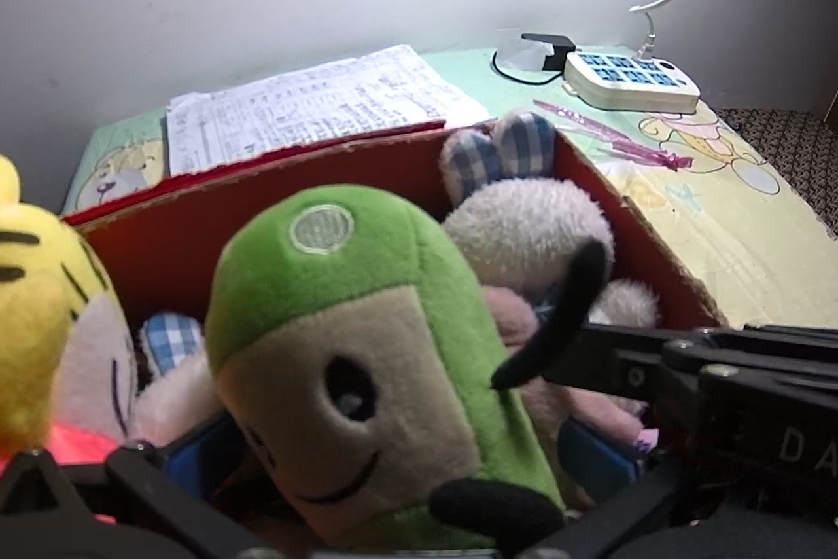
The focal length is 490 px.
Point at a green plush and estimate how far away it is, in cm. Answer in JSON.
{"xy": [355, 345], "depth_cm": 9.9}
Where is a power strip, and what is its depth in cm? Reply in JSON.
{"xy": [613, 82], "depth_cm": 47.6}
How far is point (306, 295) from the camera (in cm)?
10.0
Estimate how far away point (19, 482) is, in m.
0.067
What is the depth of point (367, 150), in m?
0.208
